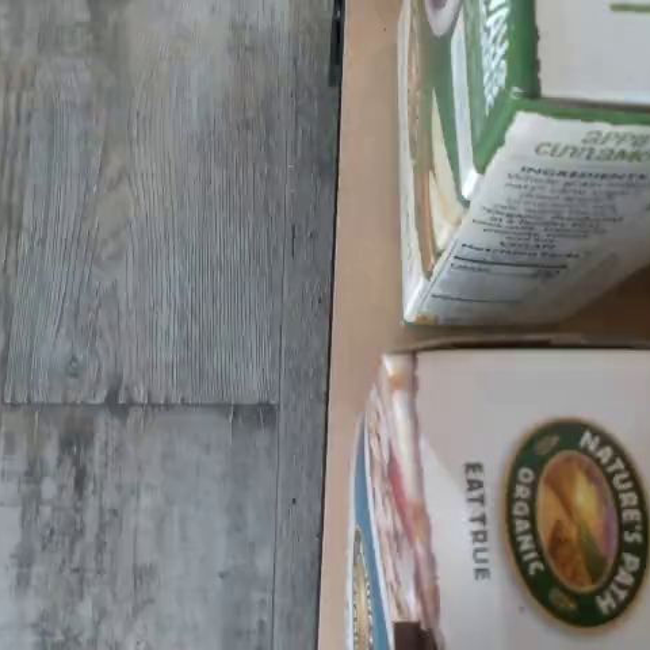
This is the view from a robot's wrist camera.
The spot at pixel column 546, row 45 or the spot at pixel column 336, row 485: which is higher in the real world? spot at pixel column 546, row 45
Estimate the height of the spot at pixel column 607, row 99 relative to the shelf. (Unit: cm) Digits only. 20.3
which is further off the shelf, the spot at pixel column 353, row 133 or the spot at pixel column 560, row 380 spot at pixel column 560, row 380
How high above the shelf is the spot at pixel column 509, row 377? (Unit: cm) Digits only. 20.2
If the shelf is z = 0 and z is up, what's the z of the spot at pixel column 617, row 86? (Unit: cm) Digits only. 20.4
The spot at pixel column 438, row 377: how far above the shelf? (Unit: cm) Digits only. 20.3
